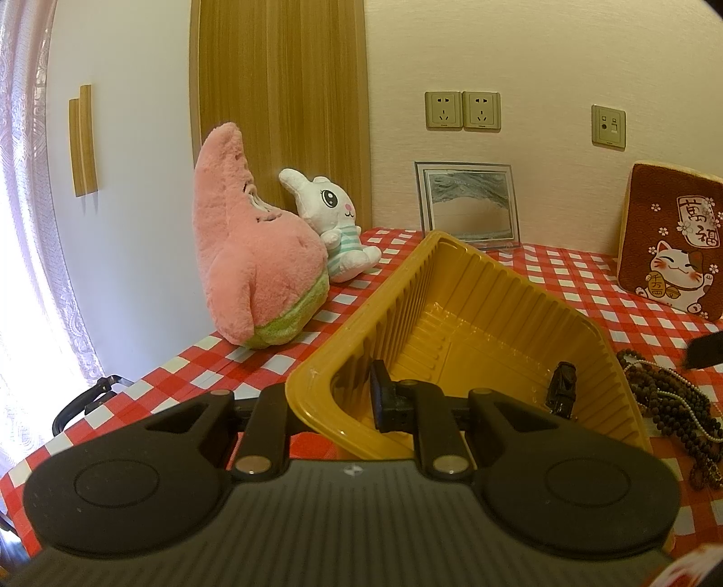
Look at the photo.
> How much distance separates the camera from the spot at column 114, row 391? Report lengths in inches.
15.8 inches
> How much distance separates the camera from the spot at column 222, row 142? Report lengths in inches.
12.5 inches
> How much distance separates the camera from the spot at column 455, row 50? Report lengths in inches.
23.4 inches
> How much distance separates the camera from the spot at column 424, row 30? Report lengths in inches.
23.7 inches
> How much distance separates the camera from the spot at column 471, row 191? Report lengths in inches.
24.1 inches
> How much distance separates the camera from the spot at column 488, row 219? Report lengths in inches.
24.7 inches
